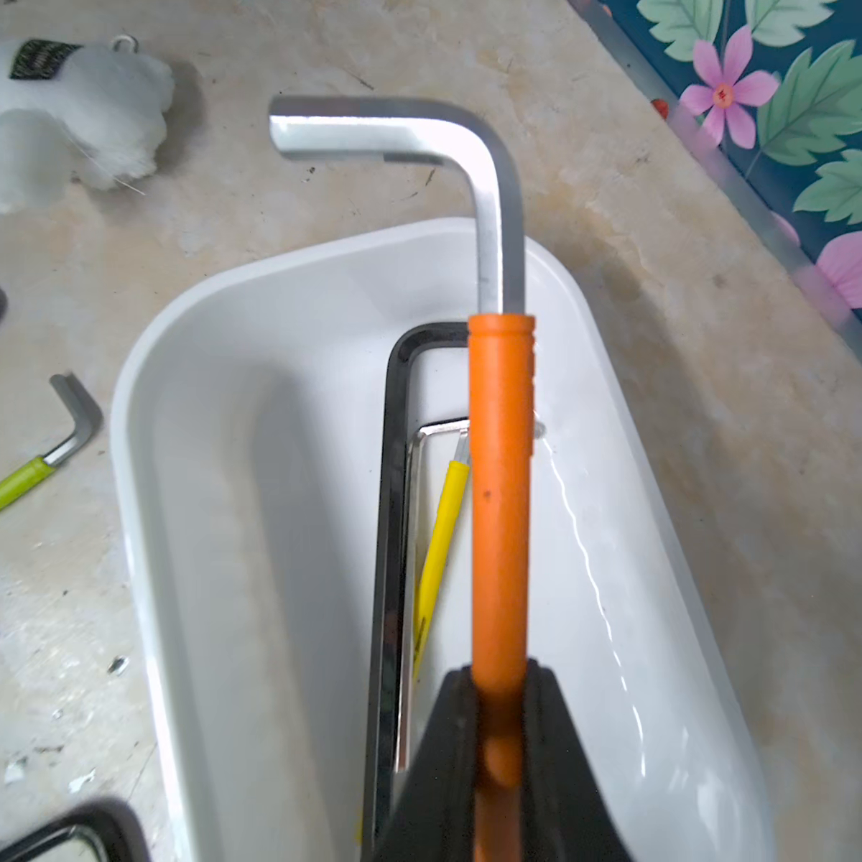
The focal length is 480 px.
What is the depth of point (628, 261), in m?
0.264
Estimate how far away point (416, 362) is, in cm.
23.2
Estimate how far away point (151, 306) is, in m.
0.228
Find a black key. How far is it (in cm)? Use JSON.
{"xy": [391, 522], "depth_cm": 20.7}
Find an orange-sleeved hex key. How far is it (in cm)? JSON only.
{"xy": [498, 484], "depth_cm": 7.7}
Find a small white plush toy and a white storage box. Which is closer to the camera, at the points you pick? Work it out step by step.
Small white plush toy: pixel (65, 112), depth ≈ 20.3 cm
White storage box: pixel (133, 448), depth ≈ 15.4 cm
Depths: 15.4 < 20.3
Answer: white storage box
